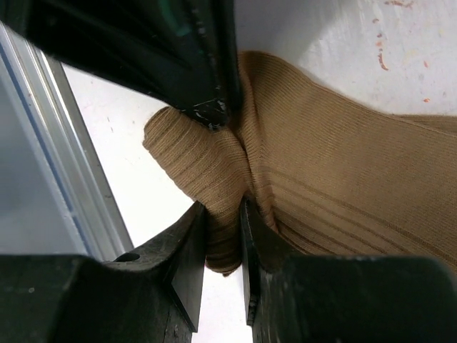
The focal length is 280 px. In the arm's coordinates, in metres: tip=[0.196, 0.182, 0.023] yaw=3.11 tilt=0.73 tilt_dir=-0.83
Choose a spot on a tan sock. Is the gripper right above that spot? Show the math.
Tan sock: at (348, 179)
Where the gripper would land: (240, 193)
Error right in the picture ≈ 0.057 m
Error up in the picture ≈ 0.026 m
Picture right, in the arm's axes = (cos(yaw), sin(yaw)) = (cos(3.11), sin(3.11)) = (-1.000, 0.032)
Picture up, in the arm's axes = (-sin(yaw), cos(yaw)) = (-0.032, -1.000)
Move = error right * picture right + error up * picture up = 0.057 * (-1.000, 0.032) + 0.026 * (-0.032, -1.000) = (-0.058, -0.024) m
New position = tip + move = (0.196, 0.182) + (-0.058, -0.024) = (0.138, 0.158) m
Length of the move = sqrt((-0.058)^2 + (-0.024)^2) = 0.063 m
Lined up (within 0.02 m)? 0.063 >= 0.02, so no
